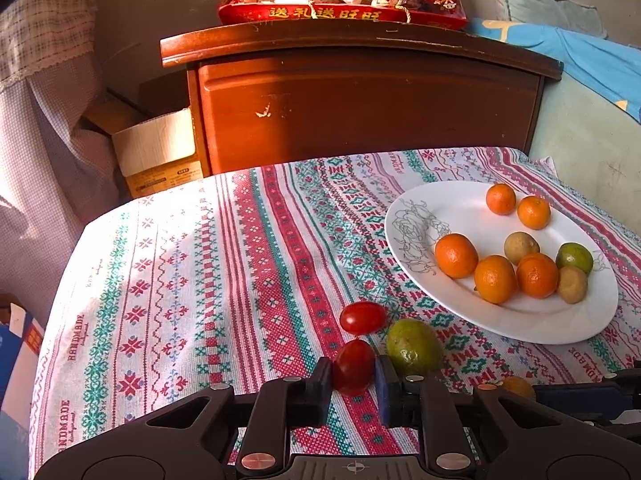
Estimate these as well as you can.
Q: Against the lime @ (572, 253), is the plate @ (431, 211) positioned right or left in this shot?
A: Left.
Q: Camera-relative depth: does the cherry tomato @ (362, 318) move closer or farther to get to the plate @ (431, 211)?
A: Farther.
Q: left or right: which way does the lime go to reach the cherry tomato @ (362, 318)?
A: Left.
Q: Would the cherry tomato @ (362, 318) be too wide to fit between fingers spread 2 inches apart? (yes/no)
A: No.
Q: Moving the plate @ (431, 211) toward the cherry tomato @ (362, 318): up or down, as seen in the picture?
A: Down.
